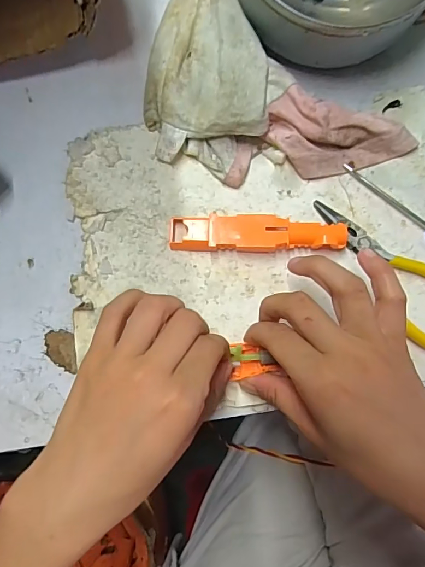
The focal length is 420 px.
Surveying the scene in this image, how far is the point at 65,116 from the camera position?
0.317m

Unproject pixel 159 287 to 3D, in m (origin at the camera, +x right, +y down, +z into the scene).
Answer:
(-0.037, 0.004, 0.289)

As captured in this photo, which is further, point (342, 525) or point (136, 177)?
point (342, 525)

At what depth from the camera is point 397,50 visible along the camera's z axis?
327mm

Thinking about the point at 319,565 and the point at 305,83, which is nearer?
the point at 305,83

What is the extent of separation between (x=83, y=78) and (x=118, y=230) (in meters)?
0.121

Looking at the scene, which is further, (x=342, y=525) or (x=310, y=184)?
(x=342, y=525)

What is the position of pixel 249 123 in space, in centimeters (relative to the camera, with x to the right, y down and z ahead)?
(2.5, -10.6, 28.9)

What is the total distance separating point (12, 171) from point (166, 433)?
0.742ft

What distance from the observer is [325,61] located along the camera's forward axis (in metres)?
0.309

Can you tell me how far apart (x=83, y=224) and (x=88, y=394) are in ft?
0.444

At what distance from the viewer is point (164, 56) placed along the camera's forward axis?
312 mm

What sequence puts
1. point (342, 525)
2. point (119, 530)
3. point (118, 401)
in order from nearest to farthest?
1. point (118, 401)
2. point (342, 525)
3. point (119, 530)

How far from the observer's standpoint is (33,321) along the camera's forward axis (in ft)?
0.931

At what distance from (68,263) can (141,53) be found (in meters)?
0.168

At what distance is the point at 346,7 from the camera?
299mm

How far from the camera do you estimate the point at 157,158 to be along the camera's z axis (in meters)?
0.307

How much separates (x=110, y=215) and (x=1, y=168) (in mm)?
88

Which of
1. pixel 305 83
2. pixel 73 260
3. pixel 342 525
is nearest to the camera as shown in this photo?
pixel 73 260

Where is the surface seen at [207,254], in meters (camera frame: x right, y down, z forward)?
(-0.004, -0.020, 0.294)

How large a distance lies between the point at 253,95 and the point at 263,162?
1.72 inches

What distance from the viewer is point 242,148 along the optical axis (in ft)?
1.006

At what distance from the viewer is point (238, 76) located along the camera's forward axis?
295 millimetres
